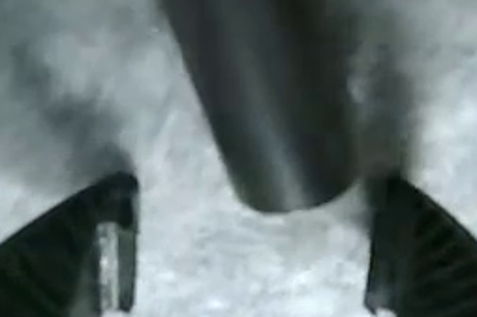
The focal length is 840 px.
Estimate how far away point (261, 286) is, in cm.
12.6
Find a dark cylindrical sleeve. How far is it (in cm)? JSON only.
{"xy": [248, 53], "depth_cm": 9.2}
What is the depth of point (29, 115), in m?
0.11
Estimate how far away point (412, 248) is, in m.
0.11
